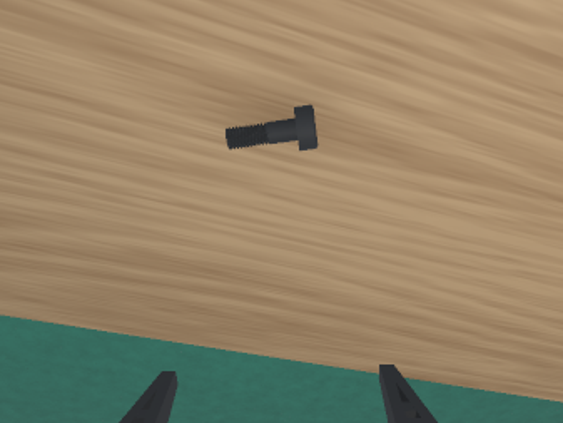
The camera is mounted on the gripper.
How far off is the bolt @ (278,131) from whoever took this picture?
24.9 cm
is pixel (378,191) more distant from the lens than pixel (445,373)
(yes/no)
No
what's the gap in depth from pixel (296,84) to pixel (101,355)
148.6 cm
Which has the larger depth value, pixel (433,335) or pixel (538,34)?
Pixel (433,335)
Kindly provide the distance between the bolt @ (278,131) and pixel (296,84).
2.6 cm
How far off is pixel (201,32) from whoever took this picture?
23.2 cm
